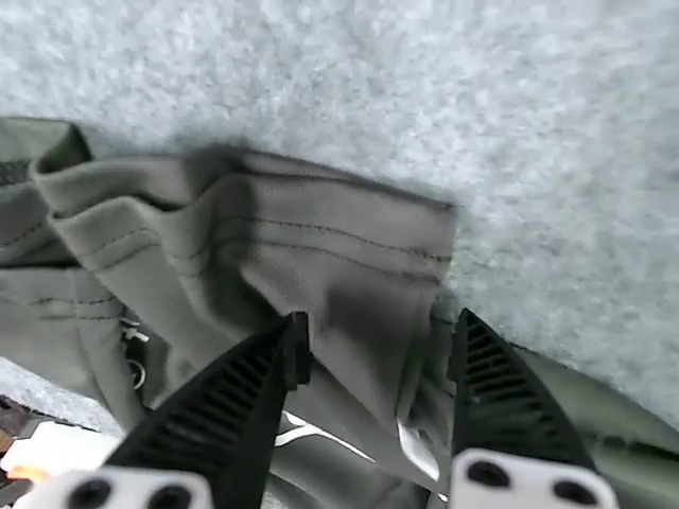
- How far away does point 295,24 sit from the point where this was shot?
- 10.0 centimeters.
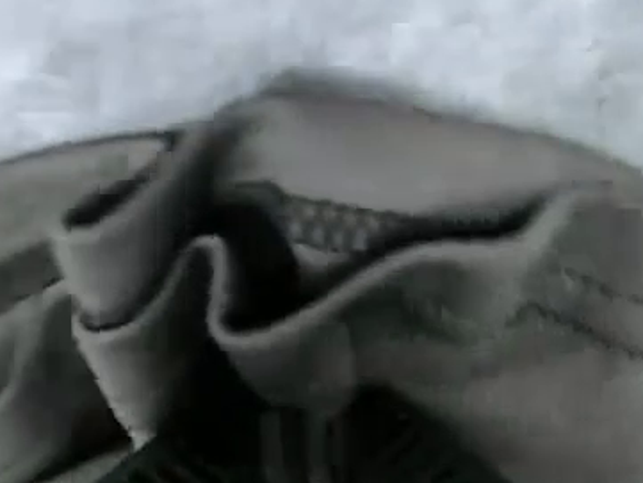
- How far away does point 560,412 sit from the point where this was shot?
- 12.6 centimeters.
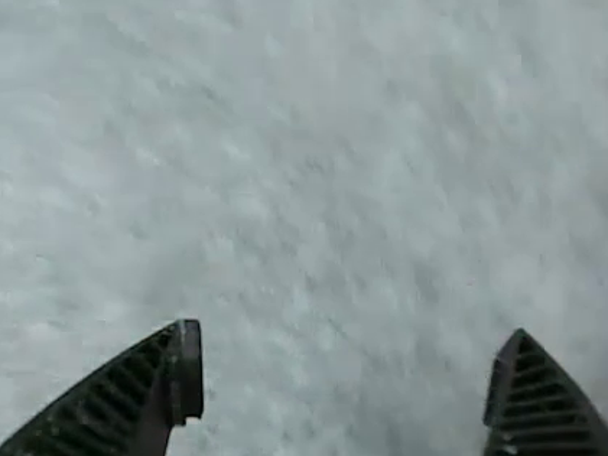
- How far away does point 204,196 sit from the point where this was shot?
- 20.6 centimeters.
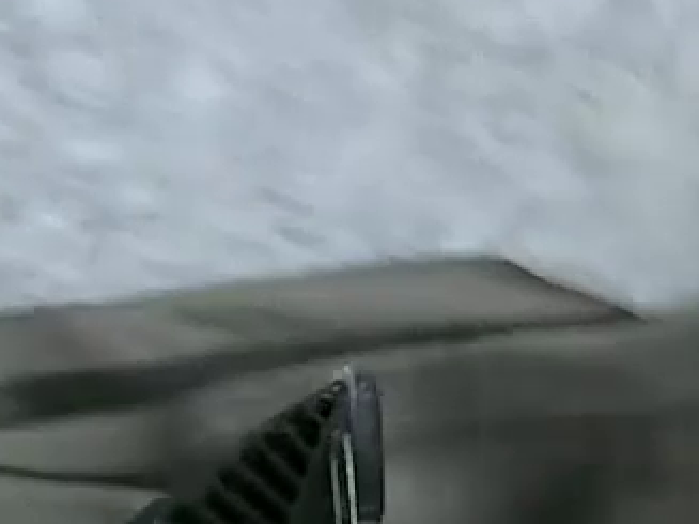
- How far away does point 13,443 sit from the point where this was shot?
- 16.4 centimeters.
